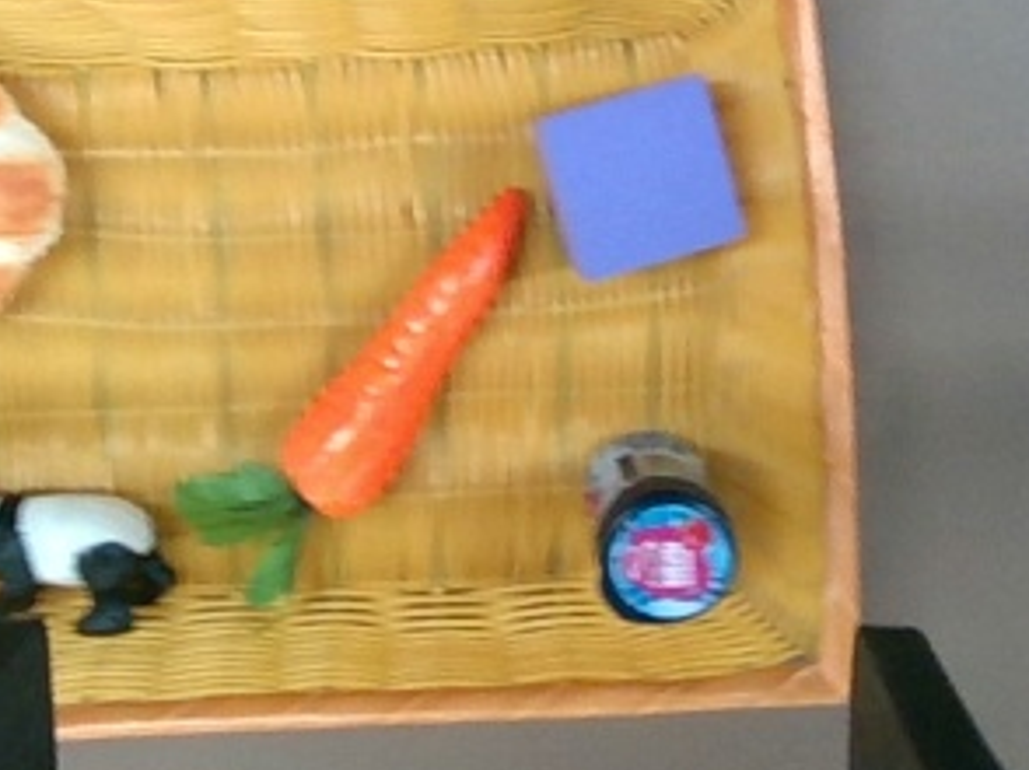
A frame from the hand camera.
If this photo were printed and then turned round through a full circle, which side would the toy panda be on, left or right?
left
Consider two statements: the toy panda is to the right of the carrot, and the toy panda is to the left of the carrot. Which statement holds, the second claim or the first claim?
the second claim
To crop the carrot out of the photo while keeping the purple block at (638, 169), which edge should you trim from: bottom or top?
bottom
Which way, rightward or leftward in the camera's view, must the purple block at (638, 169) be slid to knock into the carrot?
leftward
